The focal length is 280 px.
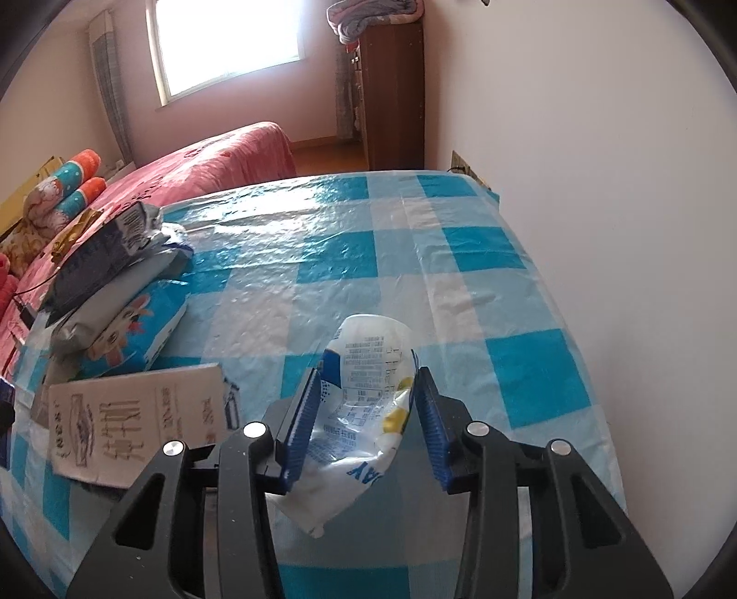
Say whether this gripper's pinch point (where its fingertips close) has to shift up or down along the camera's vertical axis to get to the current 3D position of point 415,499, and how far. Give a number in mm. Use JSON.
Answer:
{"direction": "down", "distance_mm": 45}

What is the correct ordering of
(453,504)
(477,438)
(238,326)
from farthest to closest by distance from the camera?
1. (238,326)
2. (453,504)
3. (477,438)

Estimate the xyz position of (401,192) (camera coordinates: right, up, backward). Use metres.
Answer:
(0.030, 0.112, -0.267)

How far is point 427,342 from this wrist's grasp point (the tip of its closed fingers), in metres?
0.040

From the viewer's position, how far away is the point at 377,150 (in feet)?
4.366

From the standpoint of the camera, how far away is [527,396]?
0.125 metres

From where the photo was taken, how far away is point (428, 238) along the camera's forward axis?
0.700 feet

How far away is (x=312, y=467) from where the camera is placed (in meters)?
0.084

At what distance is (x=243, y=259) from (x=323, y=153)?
216.3 centimetres

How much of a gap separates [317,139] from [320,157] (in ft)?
1.223

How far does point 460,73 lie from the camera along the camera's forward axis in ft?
2.184

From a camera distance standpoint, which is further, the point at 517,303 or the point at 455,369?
the point at 517,303

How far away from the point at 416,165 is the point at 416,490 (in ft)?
5.153

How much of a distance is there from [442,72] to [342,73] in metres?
1.362

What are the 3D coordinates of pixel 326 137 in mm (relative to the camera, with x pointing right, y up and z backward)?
(-389, 1454, -2145)

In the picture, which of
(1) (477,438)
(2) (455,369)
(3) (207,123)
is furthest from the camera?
(3) (207,123)

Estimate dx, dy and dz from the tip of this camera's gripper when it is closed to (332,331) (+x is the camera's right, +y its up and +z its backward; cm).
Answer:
(-2.3, 2.2, -3.0)

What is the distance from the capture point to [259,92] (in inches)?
69.43

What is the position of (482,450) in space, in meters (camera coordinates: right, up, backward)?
(0.030, -0.039, -0.065)

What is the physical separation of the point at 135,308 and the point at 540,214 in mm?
644

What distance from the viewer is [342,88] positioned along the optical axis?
1782mm

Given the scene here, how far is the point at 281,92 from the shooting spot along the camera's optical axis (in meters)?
1.796

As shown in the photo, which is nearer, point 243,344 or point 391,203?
point 243,344

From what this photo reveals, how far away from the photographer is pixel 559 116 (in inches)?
13.31

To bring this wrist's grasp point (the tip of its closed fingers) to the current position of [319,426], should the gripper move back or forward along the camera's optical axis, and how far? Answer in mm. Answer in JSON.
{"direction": "back", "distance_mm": 33}

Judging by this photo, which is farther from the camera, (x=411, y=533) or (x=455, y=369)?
(x=455, y=369)

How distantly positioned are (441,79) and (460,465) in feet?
4.095
